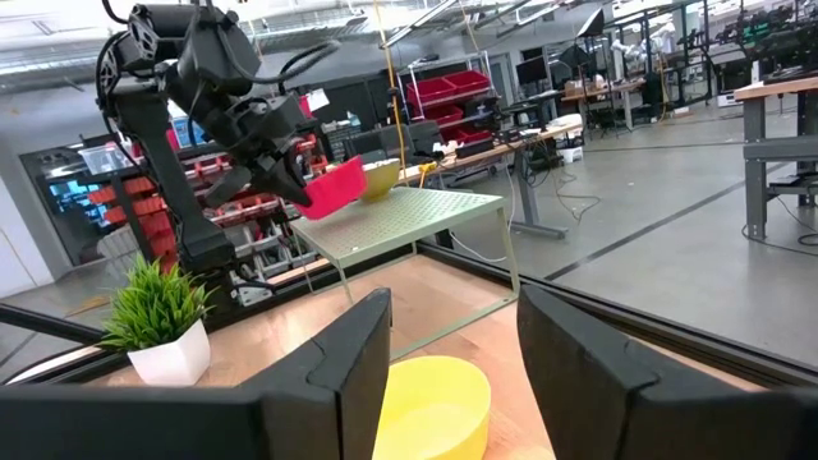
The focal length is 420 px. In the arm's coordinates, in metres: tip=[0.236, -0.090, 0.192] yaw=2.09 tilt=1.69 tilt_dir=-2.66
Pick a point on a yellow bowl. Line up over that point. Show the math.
Yellow bowl: pixel (432, 427)
Spot straight below the gripper: below the image
Gap right in the image ≈ -0.043 m
Gap up in the image ≈ 0.199 m
Image right, in the arm's axes = (cos(yaw), sin(yaw)) = (cos(2.09), sin(2.09)) = (-0.496, 0.868)
Image up, in the arm's axes = (-sin(yaw), cos(yaw)) = (-0.868, -0.496)
Move = gap right · image right + gap up · image up = -0.043 · (-0.496, 0.868) + 0.199 · (-0.868, -0.496) = (-0.151, -0.136) m
New position = tip + move = (0.236, -0.090) + (-0.151, -0.136) = (0.085, -0.226) m
Distance to move = √((-0.151)² + (-0.136)²) = 0.203 m
Lined up before the move (within 0.02 m)? 0.203 ≥ 0.02, so no
